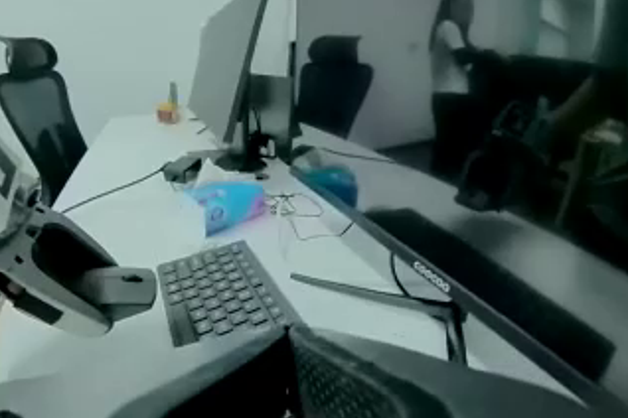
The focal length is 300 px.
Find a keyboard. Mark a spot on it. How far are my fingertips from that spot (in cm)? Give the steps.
Where the fingertips would meet: at (275, 319), depth ≈ 10.7 cm
Keyboard: at (218, 294), depth ≈ 33.9 cm
Forward = object depth − fingertip depth = 33.9 − 10.7 = 23.2 cm
Right of the fingertips ≈ -8.4 cm
Down from the fingertips ≈ 8.6 cm
Total distance = √(forward² + right² + down²) = √(23.2² + (-8.4)² + 8.6²) = 26.1 cm
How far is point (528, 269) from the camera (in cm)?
17.1
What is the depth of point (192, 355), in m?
0.26
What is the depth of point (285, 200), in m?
0.64
